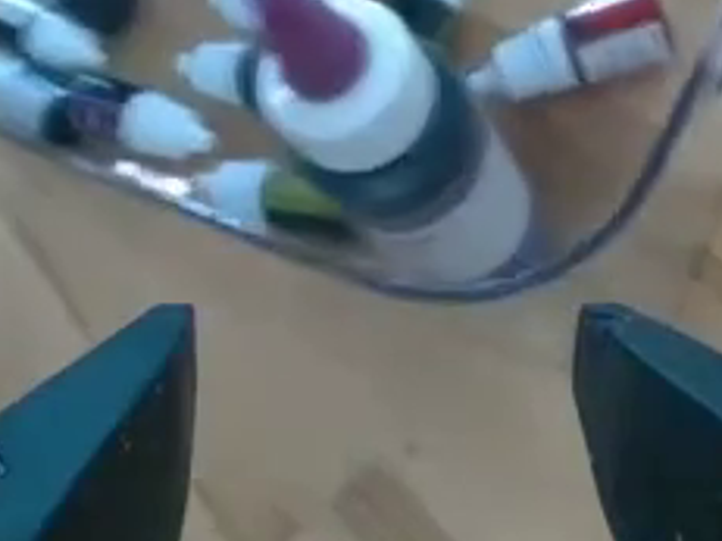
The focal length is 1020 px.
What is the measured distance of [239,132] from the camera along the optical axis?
293mm

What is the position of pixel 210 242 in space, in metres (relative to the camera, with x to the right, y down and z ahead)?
(-0.043, -0.008, 0.287)

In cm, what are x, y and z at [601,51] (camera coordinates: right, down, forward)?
(5.9, -5.4, 25.3)

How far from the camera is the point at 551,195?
0.25 meters

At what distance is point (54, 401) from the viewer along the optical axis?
8.2 centimetres

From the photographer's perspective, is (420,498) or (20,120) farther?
(20,120)

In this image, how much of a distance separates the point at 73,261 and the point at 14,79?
0.07 m

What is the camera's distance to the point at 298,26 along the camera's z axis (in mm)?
161

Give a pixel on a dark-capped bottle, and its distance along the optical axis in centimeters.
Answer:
(379,126), 17.1 centimeters

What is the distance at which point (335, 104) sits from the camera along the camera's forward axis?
169mm

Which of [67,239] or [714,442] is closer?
[714,442]

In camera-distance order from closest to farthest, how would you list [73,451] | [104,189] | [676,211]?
[73,451] < [676,211] < [104,189]

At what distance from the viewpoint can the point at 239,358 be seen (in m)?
0.27

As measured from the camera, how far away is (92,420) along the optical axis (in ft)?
0.26

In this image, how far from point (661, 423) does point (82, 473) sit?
0.05m

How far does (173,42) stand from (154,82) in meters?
0.01

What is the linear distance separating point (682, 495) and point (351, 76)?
100 millimetres

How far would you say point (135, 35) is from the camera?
319 millimetres
